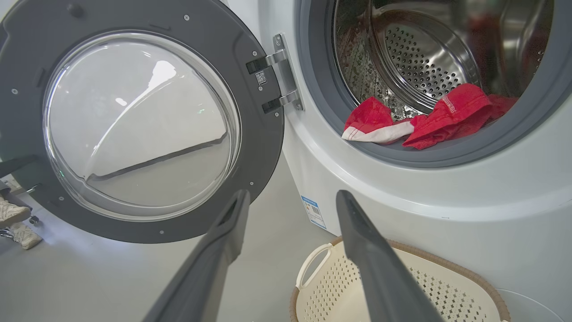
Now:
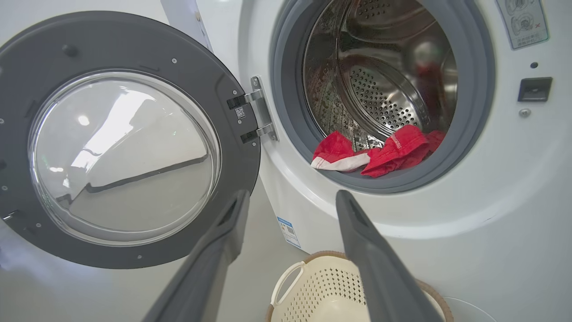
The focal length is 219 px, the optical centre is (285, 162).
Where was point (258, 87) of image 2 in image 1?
[281, 47]
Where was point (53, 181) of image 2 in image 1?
[71, 157]
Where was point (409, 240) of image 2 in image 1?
[459, 223]
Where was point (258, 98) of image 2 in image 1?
[281, 60]
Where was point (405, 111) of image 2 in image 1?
[450, 75]
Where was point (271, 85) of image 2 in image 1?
[297, 45]
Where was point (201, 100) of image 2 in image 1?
[218, 64]
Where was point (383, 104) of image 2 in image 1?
[424, 69]
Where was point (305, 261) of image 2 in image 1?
[333, 243]
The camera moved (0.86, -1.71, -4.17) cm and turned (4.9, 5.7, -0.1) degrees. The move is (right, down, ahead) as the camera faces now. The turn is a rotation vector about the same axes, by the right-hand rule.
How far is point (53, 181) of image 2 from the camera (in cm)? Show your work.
Match in image 1: (71, 157)
Lens distortion: too large to triangulate
Estimated depth ≈ 32.4 cm
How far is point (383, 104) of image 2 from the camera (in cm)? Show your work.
Match in image 1: (424, 69)
Lens distortion: small
With the camera's turn undone = (424, 69) rotated by (-4.9, -5.7, 0.1) degrees = (392, 95)
Disparity in x = 392 − 383 = 9 px, too small to triangulate
Estimated depth ≈ 59.4 cm
